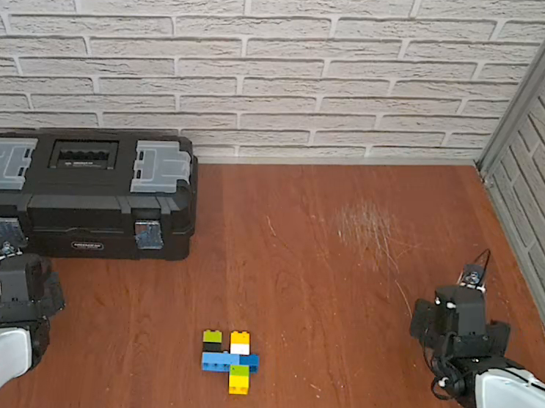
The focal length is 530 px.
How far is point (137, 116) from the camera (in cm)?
118.5
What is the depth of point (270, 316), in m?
0.984
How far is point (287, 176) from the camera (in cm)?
121.0
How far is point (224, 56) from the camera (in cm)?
106.6
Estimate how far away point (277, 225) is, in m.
1.114
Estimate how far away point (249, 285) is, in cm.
103.1
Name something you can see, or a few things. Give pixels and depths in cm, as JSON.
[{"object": "black grey toolbox", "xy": [31, 194], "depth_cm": 92.1}]
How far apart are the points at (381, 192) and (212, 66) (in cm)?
46.7
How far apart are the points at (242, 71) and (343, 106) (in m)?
0.241
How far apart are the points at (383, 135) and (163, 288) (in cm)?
61.7
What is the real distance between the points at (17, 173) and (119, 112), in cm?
30.2
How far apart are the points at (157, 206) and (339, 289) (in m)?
0.388
